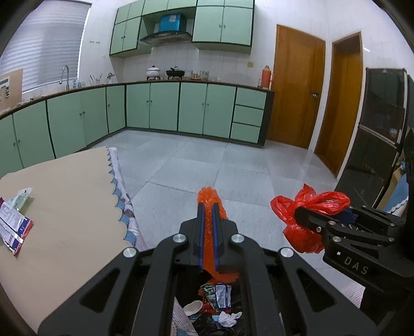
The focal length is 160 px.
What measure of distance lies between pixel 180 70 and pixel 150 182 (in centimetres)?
168.7

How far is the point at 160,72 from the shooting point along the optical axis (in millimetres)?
2278

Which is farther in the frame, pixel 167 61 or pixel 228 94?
pixel 167 61

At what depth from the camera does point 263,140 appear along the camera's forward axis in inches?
78.18

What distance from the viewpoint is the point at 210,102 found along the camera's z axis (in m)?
1.889

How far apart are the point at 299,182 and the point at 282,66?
1803mm

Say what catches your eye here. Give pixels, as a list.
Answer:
- pale green packet (22, 195)
- flattened orange foam net (210, 199)
- table (64, 207)

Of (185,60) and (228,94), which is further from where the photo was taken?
(185,60)

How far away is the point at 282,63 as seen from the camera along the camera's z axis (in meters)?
1.858

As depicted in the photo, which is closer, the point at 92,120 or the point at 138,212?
the point at 138,212

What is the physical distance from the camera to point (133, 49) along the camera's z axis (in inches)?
69.11

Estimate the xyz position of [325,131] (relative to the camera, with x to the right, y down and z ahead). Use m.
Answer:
(1.883, -0.630, 2.010)

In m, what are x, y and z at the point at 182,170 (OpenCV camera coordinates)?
(-0.222, 0.003, 1.371)

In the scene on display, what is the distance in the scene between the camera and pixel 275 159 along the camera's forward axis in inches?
70.82

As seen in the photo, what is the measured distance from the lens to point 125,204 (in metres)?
0.229

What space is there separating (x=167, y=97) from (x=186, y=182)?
4.494 feet

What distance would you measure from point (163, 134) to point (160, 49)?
1.591 metres

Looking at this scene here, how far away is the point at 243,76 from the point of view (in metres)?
2.111
